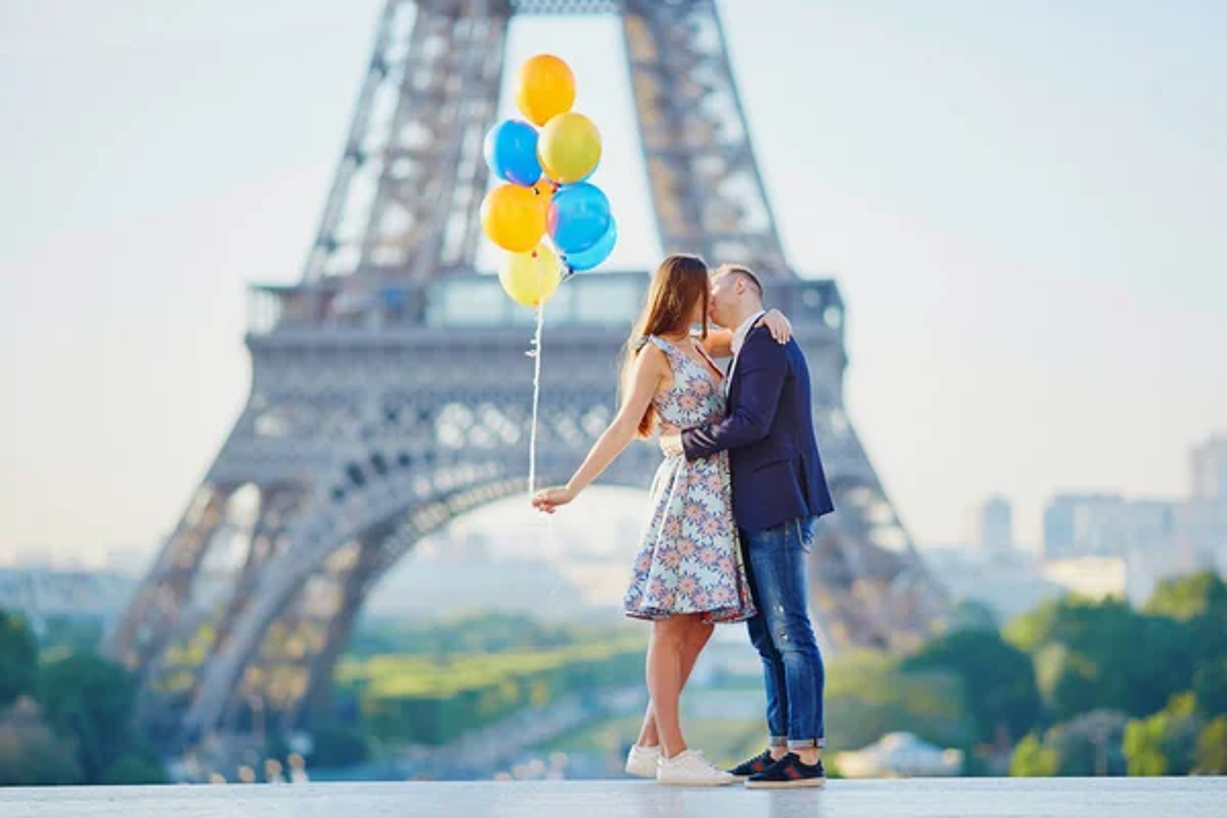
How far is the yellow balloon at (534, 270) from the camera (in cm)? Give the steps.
Endpoints: (539, 243), (538, 306)
Actual size ≈ 28.3 cm
Size in pixels = √((539 - 538)² + (306 - 243)²) = 63 px
Focal length ≈ 2080 px
Distance from the camera = focal length · actual size / size in pixels = 2080 · 28.3 / 63 = 934.3 cm
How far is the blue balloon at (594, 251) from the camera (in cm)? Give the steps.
Endpoints: (567, 271), (618, 231)
Actual size ≈ 28.2 cm
Size in pixels = √((618 - 567)² + (271 - 231)²) = 65 px
Distance from the camera = focal length · actual size / size in pixels = 2080 · 28.2 / 65 = 902.4 cm
